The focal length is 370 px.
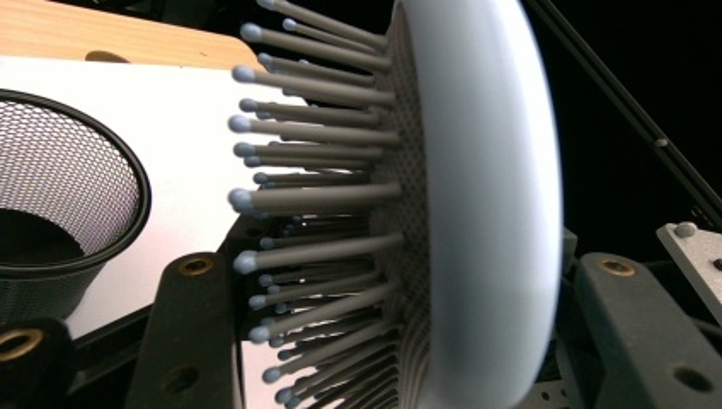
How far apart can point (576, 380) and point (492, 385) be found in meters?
0.03

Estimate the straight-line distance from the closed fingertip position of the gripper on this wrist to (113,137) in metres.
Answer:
0.16

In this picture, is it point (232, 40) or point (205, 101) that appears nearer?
point (205, 101)

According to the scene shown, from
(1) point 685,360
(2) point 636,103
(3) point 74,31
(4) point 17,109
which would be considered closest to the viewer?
(1) point 685,360

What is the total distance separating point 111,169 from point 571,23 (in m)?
0.89

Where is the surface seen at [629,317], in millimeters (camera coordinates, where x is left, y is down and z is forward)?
(-45, 19, 62)

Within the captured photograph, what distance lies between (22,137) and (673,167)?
34.91 inches

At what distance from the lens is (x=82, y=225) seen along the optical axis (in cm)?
21.9

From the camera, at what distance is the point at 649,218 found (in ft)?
2.32

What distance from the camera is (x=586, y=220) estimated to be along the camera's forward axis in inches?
30.20

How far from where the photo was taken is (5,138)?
0.17 metres

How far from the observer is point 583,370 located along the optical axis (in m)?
0.07

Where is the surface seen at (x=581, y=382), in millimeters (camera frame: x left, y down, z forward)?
(-44, 35, 72)

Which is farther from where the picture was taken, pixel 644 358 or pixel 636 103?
pixel 636 103

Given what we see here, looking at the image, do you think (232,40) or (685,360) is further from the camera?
(232,40)

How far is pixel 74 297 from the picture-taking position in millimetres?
186

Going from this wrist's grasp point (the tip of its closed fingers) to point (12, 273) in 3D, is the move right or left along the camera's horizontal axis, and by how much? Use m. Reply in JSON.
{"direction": "left", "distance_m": 0.133}

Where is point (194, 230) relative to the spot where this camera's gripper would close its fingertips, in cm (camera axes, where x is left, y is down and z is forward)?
(14.7, 1.4, 19.2)

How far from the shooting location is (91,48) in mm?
364

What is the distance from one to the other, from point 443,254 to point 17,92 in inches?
8.07

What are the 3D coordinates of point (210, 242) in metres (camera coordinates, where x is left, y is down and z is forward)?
(0.126, 0.032, 0.309)

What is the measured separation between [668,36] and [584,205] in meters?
0.34

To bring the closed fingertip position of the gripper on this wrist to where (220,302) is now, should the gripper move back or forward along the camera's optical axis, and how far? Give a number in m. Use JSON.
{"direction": "back", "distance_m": 0.047}

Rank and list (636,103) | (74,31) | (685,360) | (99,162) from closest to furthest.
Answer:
1. (685,360)
2. (99,162)
3. (74,31)
4. (636,103)

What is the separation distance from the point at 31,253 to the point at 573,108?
2.838ft

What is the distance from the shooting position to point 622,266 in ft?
0.25

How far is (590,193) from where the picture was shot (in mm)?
757
